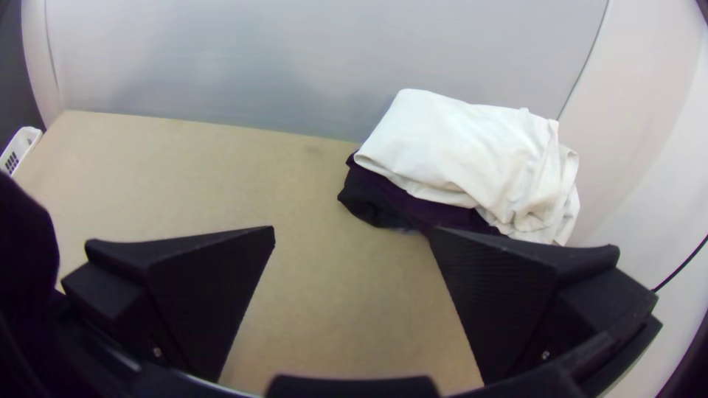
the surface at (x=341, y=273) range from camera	287mm
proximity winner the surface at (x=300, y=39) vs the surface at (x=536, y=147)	The surface at (x=536, y=147)
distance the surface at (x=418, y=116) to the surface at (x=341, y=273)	224mm
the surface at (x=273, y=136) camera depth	447mm
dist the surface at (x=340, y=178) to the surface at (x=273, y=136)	153mm
